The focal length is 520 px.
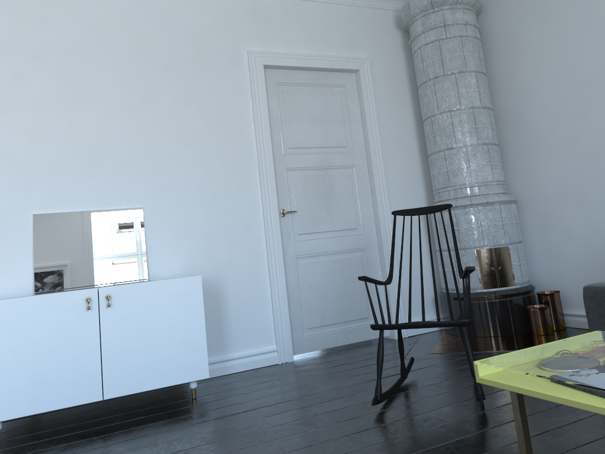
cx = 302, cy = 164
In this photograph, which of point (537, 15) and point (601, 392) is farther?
point (537, 15)

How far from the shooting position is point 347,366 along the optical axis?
3543 millimetres

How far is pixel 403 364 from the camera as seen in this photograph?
298 centimetres

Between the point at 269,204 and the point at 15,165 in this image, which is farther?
the point at 269,204

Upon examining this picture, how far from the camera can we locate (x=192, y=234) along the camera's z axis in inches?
150

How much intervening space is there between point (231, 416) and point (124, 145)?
1997mm

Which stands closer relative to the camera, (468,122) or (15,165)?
(15,165)

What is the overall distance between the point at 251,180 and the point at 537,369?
632 cm

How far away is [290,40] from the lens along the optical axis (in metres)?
4.48

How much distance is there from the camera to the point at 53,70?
12.0ft

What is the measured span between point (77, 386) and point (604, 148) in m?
3.76

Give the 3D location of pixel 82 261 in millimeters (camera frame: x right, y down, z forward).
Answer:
(-1460, 641, 3452)

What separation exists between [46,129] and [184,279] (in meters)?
1.44

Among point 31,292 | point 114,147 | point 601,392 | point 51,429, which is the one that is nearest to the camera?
point 601,392

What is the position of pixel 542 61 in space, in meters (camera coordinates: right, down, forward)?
(1.93, -0.83, 4.18)

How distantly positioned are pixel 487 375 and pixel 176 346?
2.00 metres

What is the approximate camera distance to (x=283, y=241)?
4156 mm

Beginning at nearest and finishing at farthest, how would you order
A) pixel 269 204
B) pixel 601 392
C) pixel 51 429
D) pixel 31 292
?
pixel 601 392 < pixel 51 429 < pixel 31 292 < pixel 269 204

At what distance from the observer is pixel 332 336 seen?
417 centimetres

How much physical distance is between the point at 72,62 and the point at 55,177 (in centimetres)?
83

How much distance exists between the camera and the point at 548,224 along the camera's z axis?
4.18 meters

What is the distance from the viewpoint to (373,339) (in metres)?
4.31

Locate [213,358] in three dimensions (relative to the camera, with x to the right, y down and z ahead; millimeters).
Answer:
(-635, 1381, 3713)
